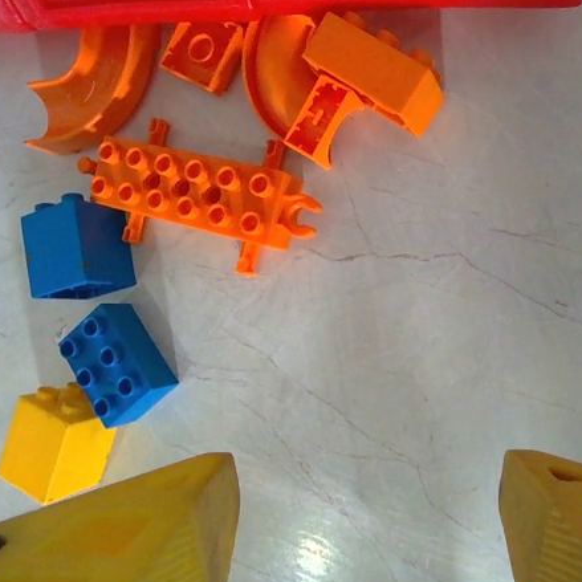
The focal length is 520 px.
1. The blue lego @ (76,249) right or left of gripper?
left
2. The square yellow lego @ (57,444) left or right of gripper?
left
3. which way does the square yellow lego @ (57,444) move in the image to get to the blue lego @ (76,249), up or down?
up
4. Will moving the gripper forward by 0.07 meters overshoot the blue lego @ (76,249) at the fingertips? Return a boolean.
False
